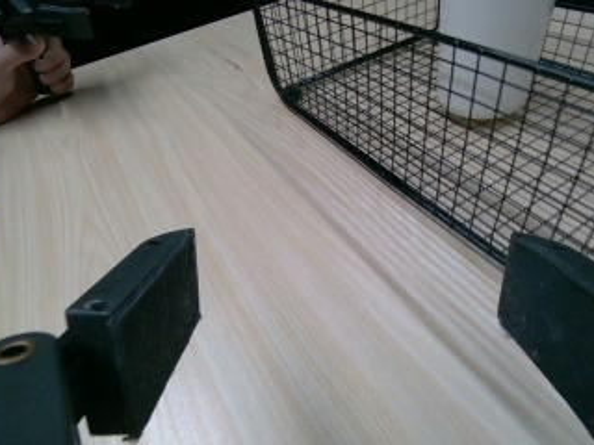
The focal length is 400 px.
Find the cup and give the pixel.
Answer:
(494, 43)

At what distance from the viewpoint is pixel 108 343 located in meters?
0.06

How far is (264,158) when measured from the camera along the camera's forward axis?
0.32 m

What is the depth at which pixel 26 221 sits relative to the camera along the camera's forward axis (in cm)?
30.7

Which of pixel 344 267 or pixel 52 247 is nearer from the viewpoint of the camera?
pixel 344 267

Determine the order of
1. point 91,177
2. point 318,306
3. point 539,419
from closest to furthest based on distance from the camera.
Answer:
point 539,419
point 318,306
point 91,177

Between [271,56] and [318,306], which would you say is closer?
[318,306]

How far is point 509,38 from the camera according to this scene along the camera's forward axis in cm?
24.1

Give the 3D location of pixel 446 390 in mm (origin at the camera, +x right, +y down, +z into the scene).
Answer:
(64, 71, 169)

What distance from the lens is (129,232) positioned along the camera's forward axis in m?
0.28

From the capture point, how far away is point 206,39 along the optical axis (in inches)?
21.41

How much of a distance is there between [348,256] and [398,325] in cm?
5.1

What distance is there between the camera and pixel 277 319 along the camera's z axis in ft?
0.68

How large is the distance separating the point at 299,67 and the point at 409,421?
1.204ft

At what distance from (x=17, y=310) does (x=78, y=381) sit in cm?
22.2

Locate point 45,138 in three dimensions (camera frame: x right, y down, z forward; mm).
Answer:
(-249, -84, 405)

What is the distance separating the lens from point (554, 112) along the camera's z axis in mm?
292

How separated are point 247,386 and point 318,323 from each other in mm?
45
